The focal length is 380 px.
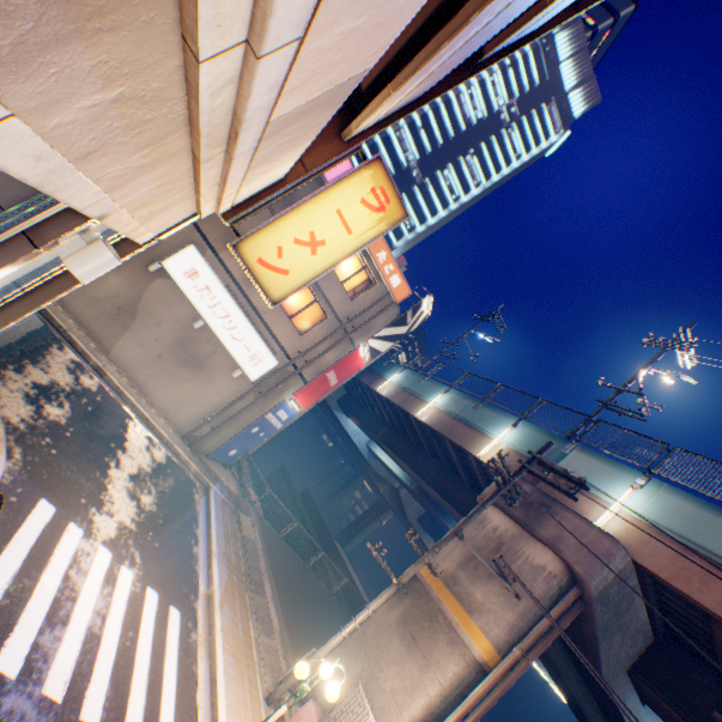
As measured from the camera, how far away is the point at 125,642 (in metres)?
7.00

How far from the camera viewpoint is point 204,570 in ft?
36.9

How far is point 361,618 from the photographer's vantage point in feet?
32.4

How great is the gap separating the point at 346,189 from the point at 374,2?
5.48 metres

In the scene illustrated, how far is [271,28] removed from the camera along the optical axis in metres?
1.62

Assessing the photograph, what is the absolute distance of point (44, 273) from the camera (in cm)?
577

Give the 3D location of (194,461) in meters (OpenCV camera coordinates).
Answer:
(-6.94, 4.20, 16.04)

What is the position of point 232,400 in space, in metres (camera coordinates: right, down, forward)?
(-5.80, 1.79, 17.38)

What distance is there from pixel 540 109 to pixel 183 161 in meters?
65.3

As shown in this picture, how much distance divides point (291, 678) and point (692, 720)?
10066 millimetres

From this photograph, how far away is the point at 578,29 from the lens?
173 ft

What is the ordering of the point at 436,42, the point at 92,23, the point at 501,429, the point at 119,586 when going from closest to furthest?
1. the point at 92,23
2. the point at 436,42
3. the point at 119,586
4. the point at 501,429

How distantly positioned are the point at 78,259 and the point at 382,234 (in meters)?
5.37

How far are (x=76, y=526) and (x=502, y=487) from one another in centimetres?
1023

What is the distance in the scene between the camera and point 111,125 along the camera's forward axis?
2.10 meters

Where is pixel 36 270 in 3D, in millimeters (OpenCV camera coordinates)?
(-4904, -1375, 5768)

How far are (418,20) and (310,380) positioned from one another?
1557 cm

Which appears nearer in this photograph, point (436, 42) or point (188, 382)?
point (436, 42)

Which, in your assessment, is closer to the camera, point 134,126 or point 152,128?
point 134,126

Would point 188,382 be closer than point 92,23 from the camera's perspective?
No

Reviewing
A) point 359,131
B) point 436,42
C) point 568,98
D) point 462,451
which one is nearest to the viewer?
point 436,42

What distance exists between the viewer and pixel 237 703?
8.36m

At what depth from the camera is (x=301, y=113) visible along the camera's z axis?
128 inches
